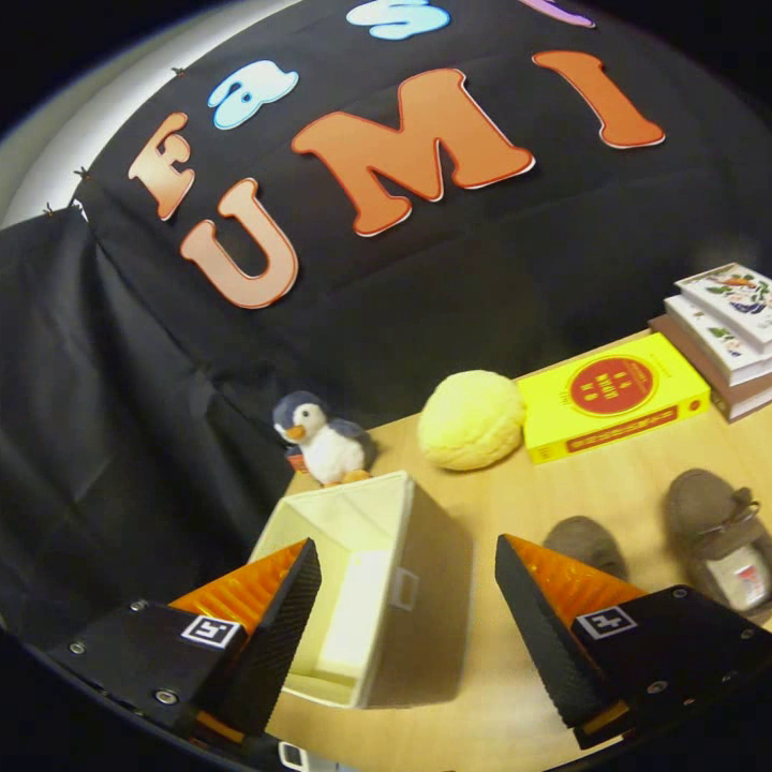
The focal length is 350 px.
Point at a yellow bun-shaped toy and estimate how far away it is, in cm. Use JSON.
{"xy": [474, 409], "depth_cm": 46.3}
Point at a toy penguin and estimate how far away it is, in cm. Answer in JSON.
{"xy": [336, 443], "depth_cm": 61.3}
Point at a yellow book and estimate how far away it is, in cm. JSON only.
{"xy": [626, 389], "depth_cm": 42.9}
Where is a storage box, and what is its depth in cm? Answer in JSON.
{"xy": [383, 641], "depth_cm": 18.7}
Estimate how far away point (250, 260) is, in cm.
68.9
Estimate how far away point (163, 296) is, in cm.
79.2
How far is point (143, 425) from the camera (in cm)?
77.8
